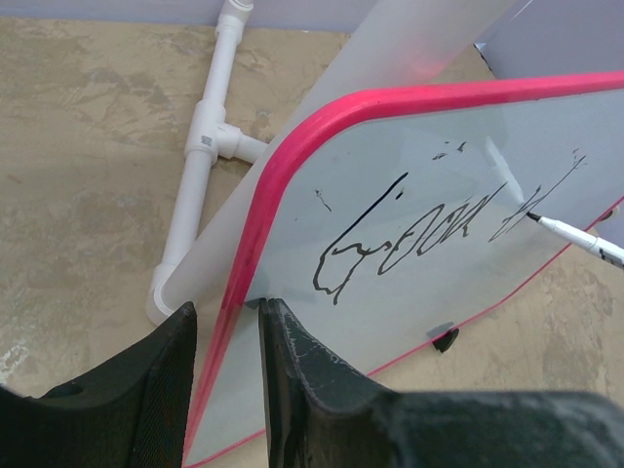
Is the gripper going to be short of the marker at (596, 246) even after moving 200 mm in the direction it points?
Nope
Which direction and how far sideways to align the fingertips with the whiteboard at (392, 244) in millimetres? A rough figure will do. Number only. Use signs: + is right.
63
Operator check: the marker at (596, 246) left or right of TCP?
right
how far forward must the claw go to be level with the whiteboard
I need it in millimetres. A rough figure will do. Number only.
30
